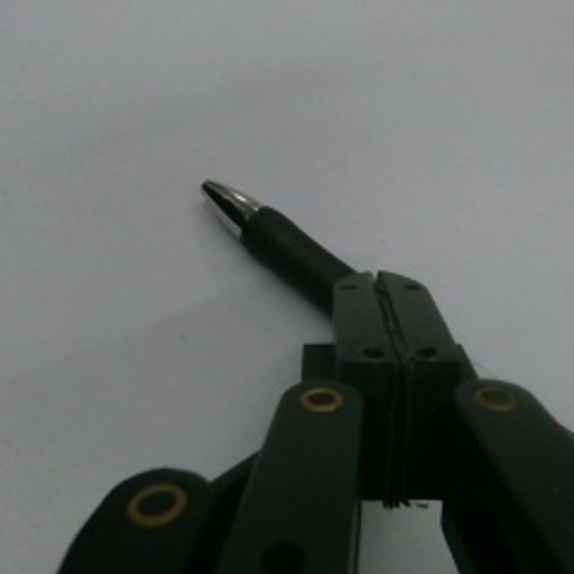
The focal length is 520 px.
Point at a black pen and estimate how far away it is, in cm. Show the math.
Location: (276, 242)
Edge pixels: (259, 257), (288, 219)
Apparent size = √((288 - 259)² + (257 - 219)²) = 48 px
Actual size ≈ 1.1 cm
Distance from the camera = focal length × actual size / apparent size = 520 × 1.1 / 48 = 11.9 cm
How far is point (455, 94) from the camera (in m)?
0.151
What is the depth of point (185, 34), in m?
0.148
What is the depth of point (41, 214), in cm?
12.1
